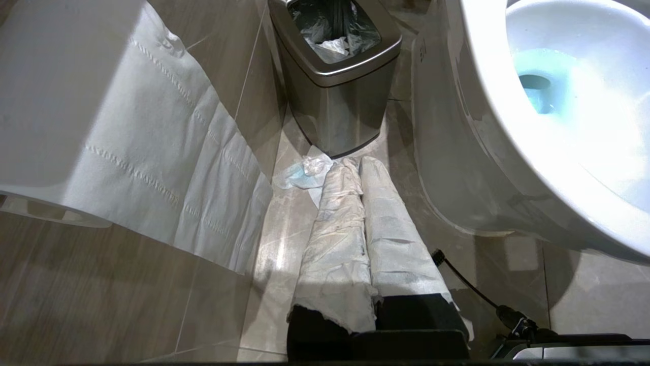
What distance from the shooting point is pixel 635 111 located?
474 mm

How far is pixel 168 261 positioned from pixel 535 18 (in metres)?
0.610

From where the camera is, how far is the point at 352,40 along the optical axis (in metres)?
0.651

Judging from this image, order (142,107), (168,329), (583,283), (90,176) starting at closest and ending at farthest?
1. (90,176)
2. (142,107)
3. (168,329)
4. (583,283)

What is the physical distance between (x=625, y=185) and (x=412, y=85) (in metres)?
0.494

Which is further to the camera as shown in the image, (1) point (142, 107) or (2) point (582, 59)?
(2) point (582, 59)

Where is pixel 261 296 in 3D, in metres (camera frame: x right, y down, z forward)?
(-0.128, 0.218, 0.660)

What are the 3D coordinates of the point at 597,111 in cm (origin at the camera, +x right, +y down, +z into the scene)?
(42.5, -11.9, 50.9)

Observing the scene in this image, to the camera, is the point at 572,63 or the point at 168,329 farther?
the point at 572,63

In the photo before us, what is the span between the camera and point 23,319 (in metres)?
0.209

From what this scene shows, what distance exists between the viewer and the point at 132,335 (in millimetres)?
316

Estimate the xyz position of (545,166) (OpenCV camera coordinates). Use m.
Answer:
(0.212, -0.020, 0.316)

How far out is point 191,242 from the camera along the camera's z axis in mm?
218

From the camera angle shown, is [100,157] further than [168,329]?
No

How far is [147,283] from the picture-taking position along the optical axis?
33.3cm

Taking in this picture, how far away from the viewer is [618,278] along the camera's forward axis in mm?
670

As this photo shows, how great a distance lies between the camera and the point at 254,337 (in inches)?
24.58

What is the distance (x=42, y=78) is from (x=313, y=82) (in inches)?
17.88

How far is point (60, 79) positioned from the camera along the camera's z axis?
13.0cm

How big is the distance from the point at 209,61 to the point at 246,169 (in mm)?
215

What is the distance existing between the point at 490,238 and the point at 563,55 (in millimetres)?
368

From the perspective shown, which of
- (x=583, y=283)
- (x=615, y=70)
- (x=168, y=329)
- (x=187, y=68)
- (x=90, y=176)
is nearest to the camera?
(x=90, y=176)

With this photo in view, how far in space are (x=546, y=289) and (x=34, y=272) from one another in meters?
0.791
